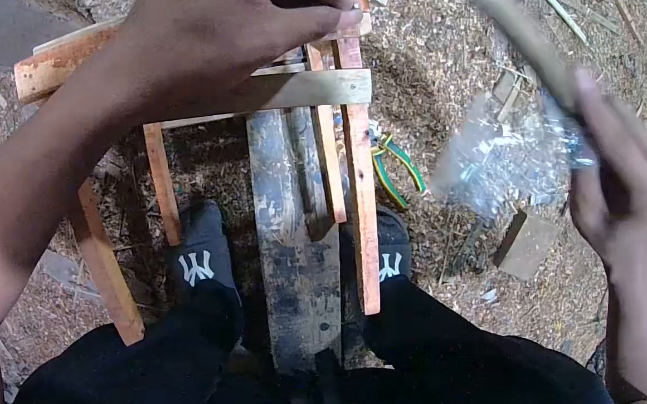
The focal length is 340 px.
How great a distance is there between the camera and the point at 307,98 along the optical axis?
20.0cm

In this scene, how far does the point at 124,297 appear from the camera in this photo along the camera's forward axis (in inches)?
9.33

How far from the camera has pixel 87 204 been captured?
0.689ft

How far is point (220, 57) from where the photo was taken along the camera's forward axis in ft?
0.43

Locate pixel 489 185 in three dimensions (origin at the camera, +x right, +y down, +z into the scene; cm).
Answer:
(29.2, -2.6, 54.9)

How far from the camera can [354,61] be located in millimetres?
202

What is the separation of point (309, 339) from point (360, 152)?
0.39 metres

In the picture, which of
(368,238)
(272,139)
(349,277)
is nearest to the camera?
(368,238)

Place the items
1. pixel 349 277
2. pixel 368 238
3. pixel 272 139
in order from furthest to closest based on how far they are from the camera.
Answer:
pixel 349 277
pixel 272 139
pixel 368 238

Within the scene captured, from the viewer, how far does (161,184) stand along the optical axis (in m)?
0.40

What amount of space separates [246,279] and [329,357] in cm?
19.1

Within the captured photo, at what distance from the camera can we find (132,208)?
49.6cm

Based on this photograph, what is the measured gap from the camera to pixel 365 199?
242mm

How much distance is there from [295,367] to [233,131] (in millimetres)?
400

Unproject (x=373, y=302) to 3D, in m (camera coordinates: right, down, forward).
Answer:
(0.043, 0.085, 0.280)

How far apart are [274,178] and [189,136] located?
0.517 feet

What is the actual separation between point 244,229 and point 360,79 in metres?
0.38

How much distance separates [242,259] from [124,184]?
0.23 metres

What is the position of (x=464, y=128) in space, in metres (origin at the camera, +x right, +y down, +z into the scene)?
(0.238, -0.120, 0.531)

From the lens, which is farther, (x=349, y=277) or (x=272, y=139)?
(x=349, y=277)

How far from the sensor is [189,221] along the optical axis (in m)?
0.51
